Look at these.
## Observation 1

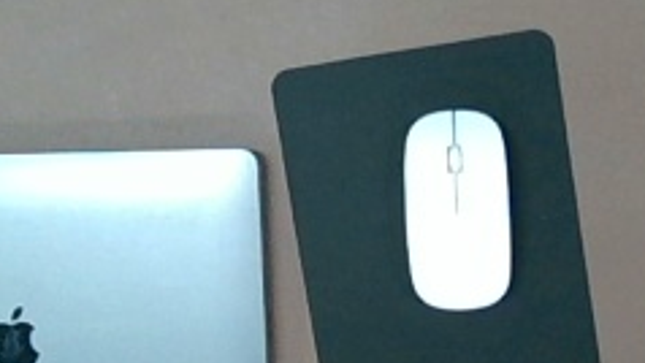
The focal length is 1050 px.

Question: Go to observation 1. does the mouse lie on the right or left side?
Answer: right

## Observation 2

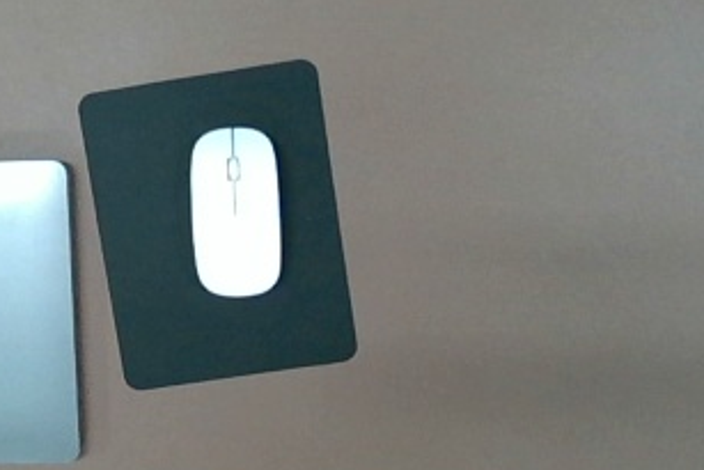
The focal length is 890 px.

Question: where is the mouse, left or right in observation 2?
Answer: left

